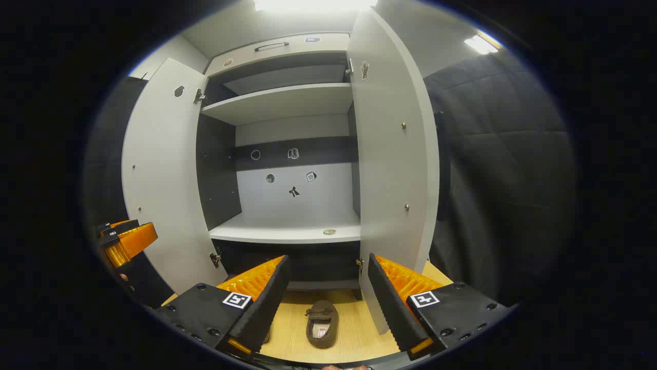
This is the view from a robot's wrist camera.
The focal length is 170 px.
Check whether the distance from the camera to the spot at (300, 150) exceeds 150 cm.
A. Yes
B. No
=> B
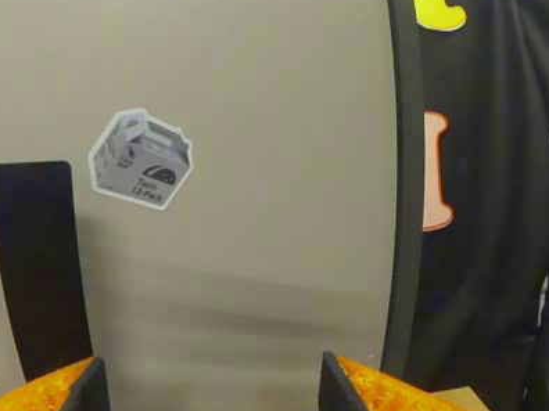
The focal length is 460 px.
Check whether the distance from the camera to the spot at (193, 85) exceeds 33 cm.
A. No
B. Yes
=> A
